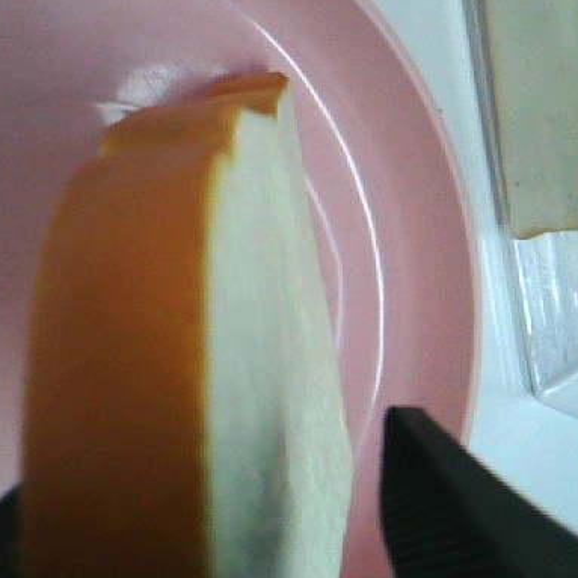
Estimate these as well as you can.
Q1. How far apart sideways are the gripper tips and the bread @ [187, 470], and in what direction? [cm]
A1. left: 0.6

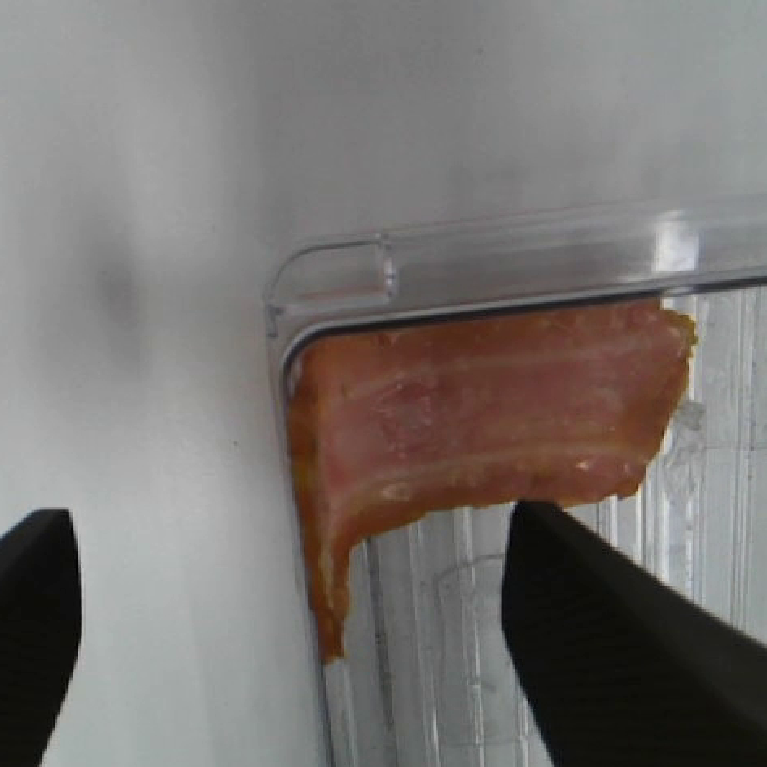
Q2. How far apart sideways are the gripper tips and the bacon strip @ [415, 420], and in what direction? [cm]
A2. right: 2.9

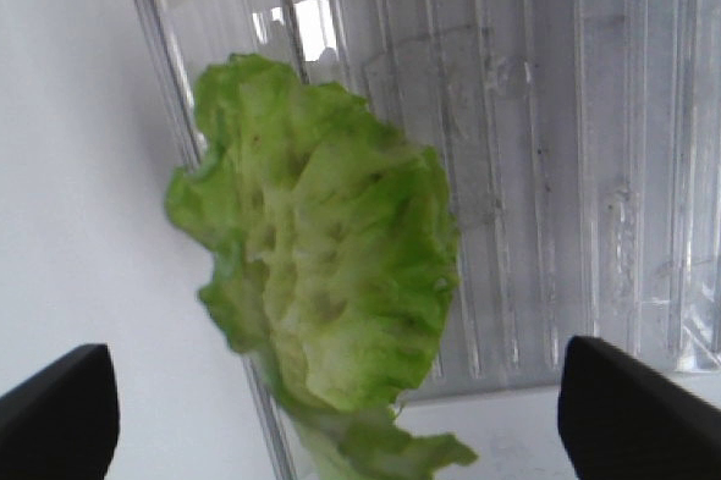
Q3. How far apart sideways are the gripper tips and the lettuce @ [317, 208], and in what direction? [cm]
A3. left: 0.4

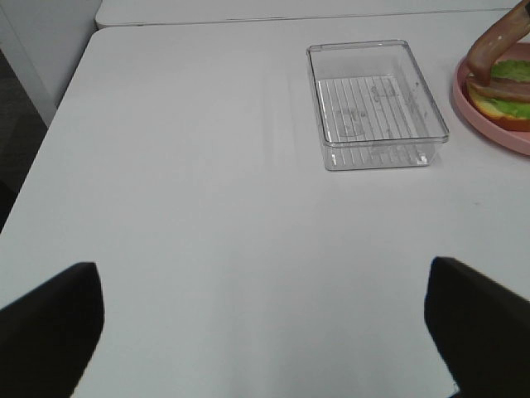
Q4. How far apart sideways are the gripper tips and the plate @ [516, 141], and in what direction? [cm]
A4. right: 28.6

